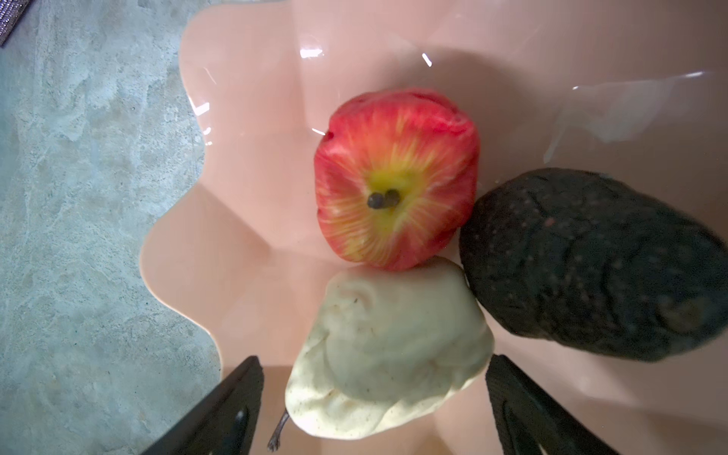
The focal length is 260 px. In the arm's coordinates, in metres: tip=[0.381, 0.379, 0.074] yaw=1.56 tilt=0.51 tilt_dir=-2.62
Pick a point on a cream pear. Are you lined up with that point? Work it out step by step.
Cream pear: at (394, 335)
Where the gripper would land: (371, 369)
Offset right in the image: about 0.010 m
Offset up in the image: about 0.015 m
Image right, in the arm's axes = (cos(yaw), sin(yaw)) = (cos(1.56), sin(1.56)) = (0.011, 1.000)
Image up, in the arm's axes = (-sin(yaw), cos(yaw)) = (-1.000, 0.011)
Move = offset right * image right + offset up * image up = 0.010 * (0.011, 1.000) + 0.015 * (-1.000, 0.011) = (-0.015, 0.010) m
Goal = tip + move = (0.381, 0.379) + (-0.015, 0.010) = (0.366, 0.389) m
Length of the move = sqrt((-0.015)^2 + 0.010^2) = 0.018 m
Lined up (within 0.02 m)? 0.018 < 0.02, so yes
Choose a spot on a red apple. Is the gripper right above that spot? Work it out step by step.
Red apple: at (398, 177)
Where the gripper would land: (371, 369)
Offset right in the image: about 0.011 m
Offset up in the image: about 0.065 m
Image right, in the arm's axes = (cos(yaw), sin(yaw)) = (cos(1.56), sin(1.56)) = (0.011, 1.000)
Image up, in the arm's axes = (-sin(yaw), cos(yaw)) = (-1.000, 0.011)
Move = offset right * image right + offset up * image up = 0.011 * (0.011, 1.000) + 0.065 * (-1.000, 0.011) = (-0.065, 0.012) m
Goal = tip + move = (0.381, 0.379) + (-0.065, 0.012) = (0.316, 0.391) m
Length of the move = sqrt((-0.065)^2 + 0.012^2) = 0.066 m
Lined up (within 0.02 m)? 0.066 >= 0.02, so no
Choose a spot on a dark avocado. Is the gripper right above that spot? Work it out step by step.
Dark avocado: at (590, 260)
Where the gripper would land: (371, 369)
Offset right in the image: about 0.061 m
Offset up in the image: about 0.043 m
Image right, in the arm's axes = (cos(yaw), sin(yaw)) = (cos(1.56), sin(1.56)) = (0.011, 1.000)
Image up, in the arm's axes = (-sin(yaw), cos(yaw)) = (-1.000, 0.011)
Move = offset right * image right + offset up * image up = 0.061 * (0.011, 1.000) + 0.043 * (-1.000, 0.011) = (-0.042, 0.061) m
Goal = tip + move = (0.381, 0.379) + (-0.042, 0.061) = (0.339, 0.440) m
Length of the move = sqrt((-0.042)^2 + 0.061^2) = 0.074 m
Lined up (within 0.02 m)? 0.074 >= 0.02, so no
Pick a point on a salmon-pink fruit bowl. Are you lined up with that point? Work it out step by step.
Salmon-pink fruit bowl: at (244, 118)
Where the gripper would land: (371, 369)
Offset right in the image: about -0.068 m
Offset up in the image: about 0.098 m
Image right, in the arm's axes = (cos(yaw), sin(yaw)) = (cos(1.56), sin(1.56)) = (0.011, 1.000)
Image up, in the arm's axes = (-sin(yaw), cos(yaw)) = (-1.000, 0.011)
Move = offset right * image right + offset up * image up = -0.068 * (0.011, 1.000) + 0.098 * (-1.000, 0.011) = (-0.099, -0.067) m
Goal = tip + move = (0.381, 0.379) + (-0.099, -0.067) = (0.282, 0.312) m
Length of the move = sqrt((-0.099)^2 + (-0.067)^2) = 0.120 m
Lined up (within 0.02 m)? 0.120 >= 0.02, so no
